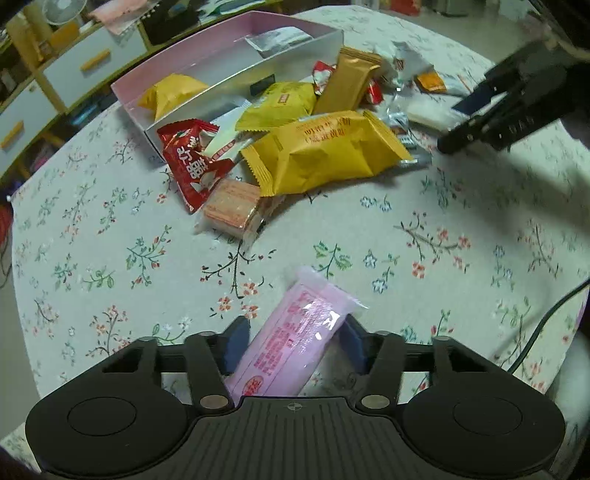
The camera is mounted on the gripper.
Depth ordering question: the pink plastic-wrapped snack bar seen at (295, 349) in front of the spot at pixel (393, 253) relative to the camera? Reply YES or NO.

YES

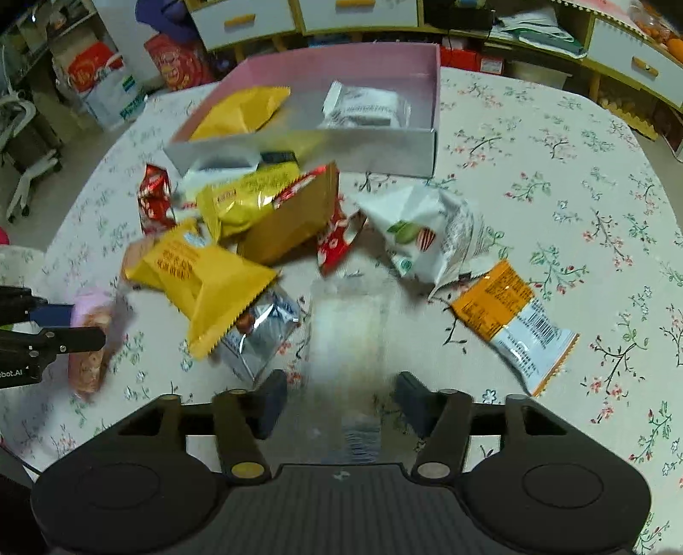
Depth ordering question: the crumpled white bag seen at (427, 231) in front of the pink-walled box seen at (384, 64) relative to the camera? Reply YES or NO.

YES

